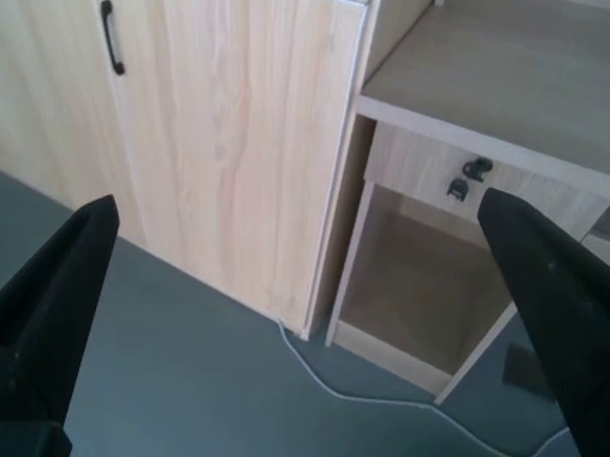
Question: Taking depth into account, what's the distance between the spot at pixel x=118, y=16 and the spot at pixel x=275, y=146 in cm? A rough figure will do.
Answer: 32cm

Question: Camera-to-spot at pixel x=4, y=218 range in cm? A rough figure will do.
Answer: 123cm

Question: Does the spot at pixel x=252, y=203 or the spot at pixel x=132, y=227 sit farther from the camera?
Answer: The spot at pixel x=132, y=227

Question: which one closer to camera, the spot at pixel x=422, y=389 or the spot at pixel x=275, y=146?
Answer: The spot at pixel x=275, y=146

Question: The spot at pixel x=297, y=344 — depth in cm? A rough figure will do.
Answer: 112cm

Question: Measure the straight-line distance from the spot at pixel x=297, y=344 to the spot at pixel x=4, y=218. Report lengths in cm. A rough figure will do.
Answer: 89cm

Question: Distance of the spot at pixel x=118, y=16 from the lens in cm? A rough figure will do.
Answer: 70cm

